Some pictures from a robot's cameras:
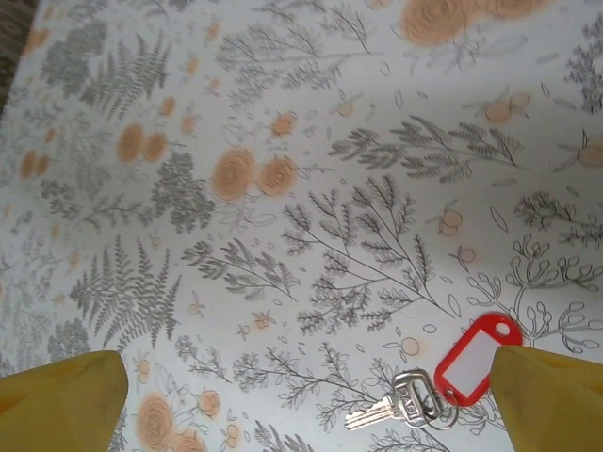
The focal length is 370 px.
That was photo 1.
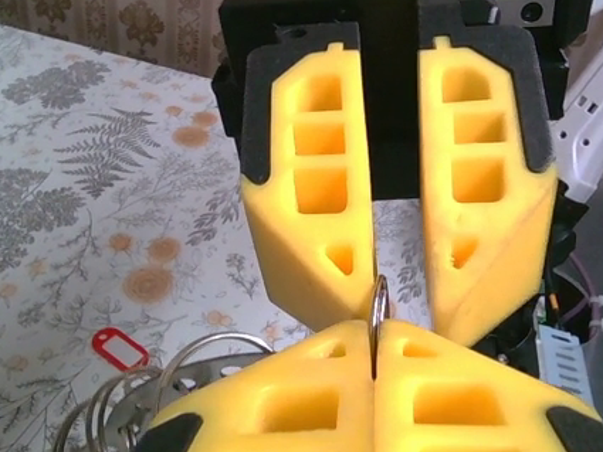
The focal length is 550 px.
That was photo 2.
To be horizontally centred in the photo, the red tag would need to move right.
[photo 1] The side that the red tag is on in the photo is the right.
